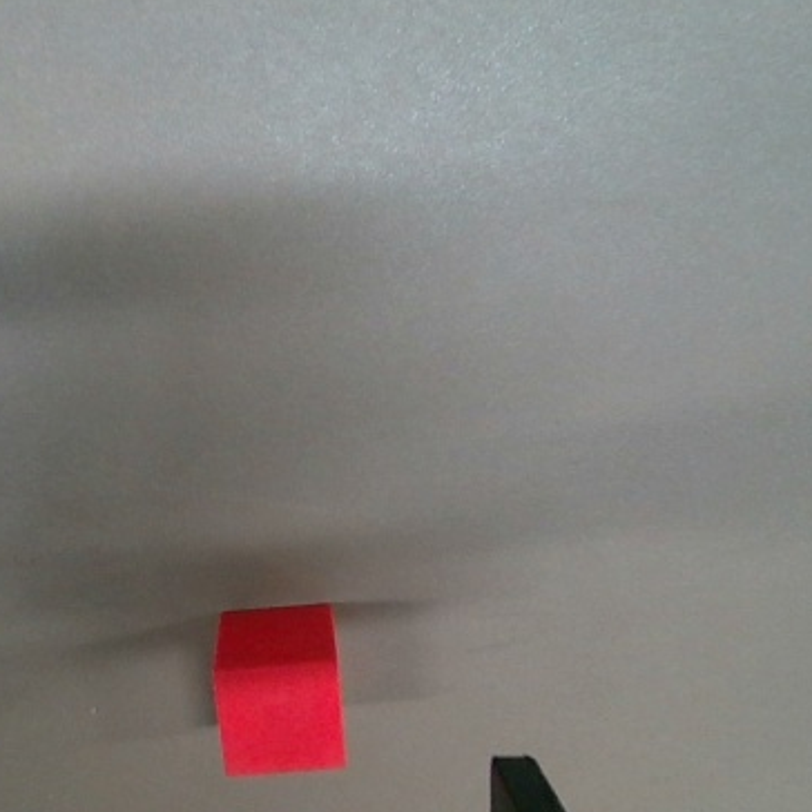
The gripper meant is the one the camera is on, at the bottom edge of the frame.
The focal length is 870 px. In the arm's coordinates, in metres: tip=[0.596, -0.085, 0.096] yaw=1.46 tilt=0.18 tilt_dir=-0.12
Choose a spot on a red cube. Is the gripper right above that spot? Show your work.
Red cube: at (277, 656)
Going straight down, the gripper lands at: (256, 553)
Offset right in the picture ≈ 0.006 m
Offset up in the picture ≈ -0.020 m
Picture right, in the arm's axes = (cos(yaw), sin(yaw)) = (cos(1.46), sin(1.46)) = (0.111, 0.994)
Picture up, in the arm's axes = (-sin(yaw), cos(yaw)) = (-0.994, 0.111)
Move = offset right × picture right + offset up × picture up = 0.006 × (0.111, 0.994) + (-0.020) × (-0.994, 0.111) = (0.021, 0.004) m
New position = tip + move = (0.596, -0.085) + (0.021, 0.004) = (0.617, -0.081) m
Distance to move = √(0.021² + 0.004²) = 0.021 m
Lined up (within 0.02 m)? 0.021 ≥ 0.02, so no
